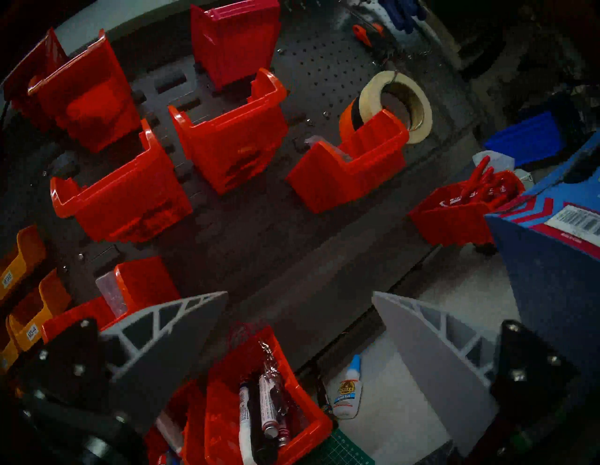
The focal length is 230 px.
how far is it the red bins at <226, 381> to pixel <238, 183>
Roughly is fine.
27 centimetres
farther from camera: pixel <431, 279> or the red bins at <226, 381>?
pixel <431, 279>
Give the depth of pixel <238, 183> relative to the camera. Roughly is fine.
32 centimetres
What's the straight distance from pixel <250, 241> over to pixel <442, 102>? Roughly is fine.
56 centimetres
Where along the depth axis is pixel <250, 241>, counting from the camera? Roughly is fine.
35 centimetres
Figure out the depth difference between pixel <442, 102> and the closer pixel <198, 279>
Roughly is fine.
17 centimetres
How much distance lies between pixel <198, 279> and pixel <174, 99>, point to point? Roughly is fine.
28 centimetres
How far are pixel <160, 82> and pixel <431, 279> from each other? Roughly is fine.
62 centimetres
